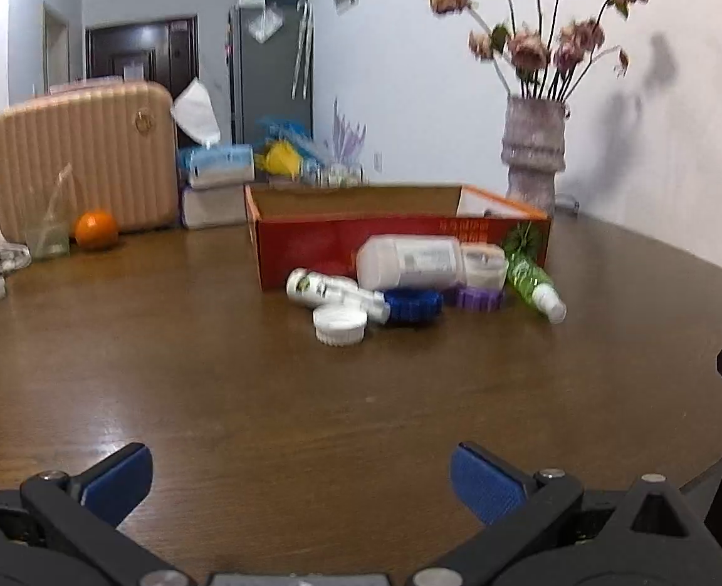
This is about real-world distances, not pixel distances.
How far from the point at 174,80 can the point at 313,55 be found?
2.055 metres

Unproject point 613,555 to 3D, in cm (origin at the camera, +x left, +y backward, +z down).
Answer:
(-4.2, -5.9, 4.0)

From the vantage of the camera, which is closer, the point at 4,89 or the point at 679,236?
the point at 679,236

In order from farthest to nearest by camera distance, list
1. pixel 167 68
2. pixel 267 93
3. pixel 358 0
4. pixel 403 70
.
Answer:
1. pixel 167 68
2. pixel 267 93
3. pixel 358 0
4. pixel 403 70

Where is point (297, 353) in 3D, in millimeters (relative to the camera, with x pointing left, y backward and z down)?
(45, -332, 43)

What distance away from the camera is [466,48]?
1.385 meters

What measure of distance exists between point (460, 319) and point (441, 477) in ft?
0.648

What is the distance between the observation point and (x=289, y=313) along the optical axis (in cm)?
39.7

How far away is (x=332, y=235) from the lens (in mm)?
439

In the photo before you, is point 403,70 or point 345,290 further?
point 403,70

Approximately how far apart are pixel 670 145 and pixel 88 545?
101.6cm

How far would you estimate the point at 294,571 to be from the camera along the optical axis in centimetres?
16.0

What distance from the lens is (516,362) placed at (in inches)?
12.99

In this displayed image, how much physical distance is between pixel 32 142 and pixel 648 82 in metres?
1.115

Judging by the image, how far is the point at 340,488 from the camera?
0.208 meters

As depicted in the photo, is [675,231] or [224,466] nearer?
[224,466]

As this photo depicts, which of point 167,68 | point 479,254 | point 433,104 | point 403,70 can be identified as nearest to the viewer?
point 479,254

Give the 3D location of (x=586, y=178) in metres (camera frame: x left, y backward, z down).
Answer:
(-0.536, -0.993, -0.276)

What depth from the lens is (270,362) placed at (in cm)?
31.7

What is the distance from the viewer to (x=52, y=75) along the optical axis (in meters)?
2.986

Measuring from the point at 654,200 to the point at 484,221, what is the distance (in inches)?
23.51

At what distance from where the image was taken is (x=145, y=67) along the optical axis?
159.30 inches

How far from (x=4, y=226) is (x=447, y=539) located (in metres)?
0.720
